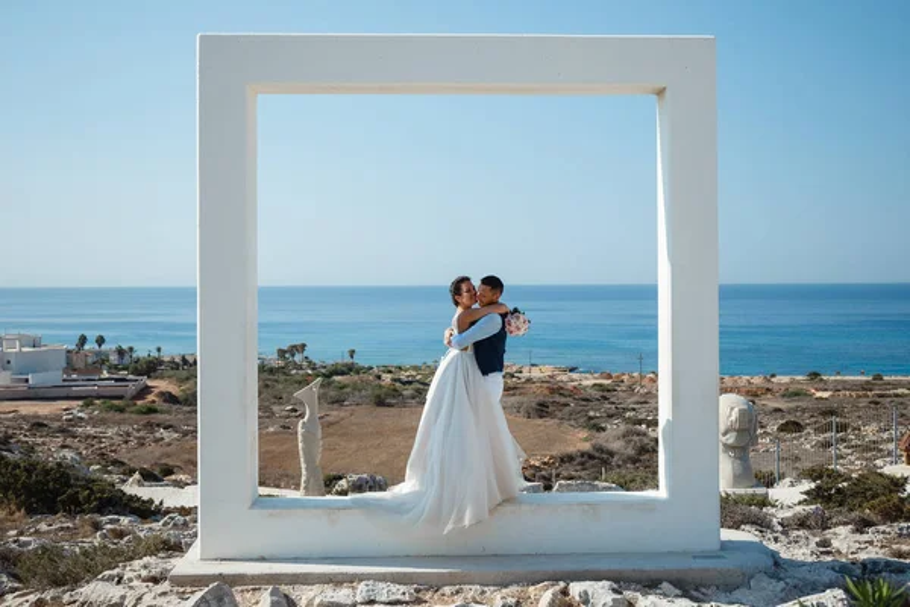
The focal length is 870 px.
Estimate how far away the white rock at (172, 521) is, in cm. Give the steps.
Edge pixels: (158, 524), (190, 522)
Actual span ≈ 32.5 cm
Apparent span = √((190 − 158)² + (524 − 522)²) = 32 px
Depth = focal length × actual span ÷ apparent span = 870 × 32.5 ÷ 32 = 883.6 cm
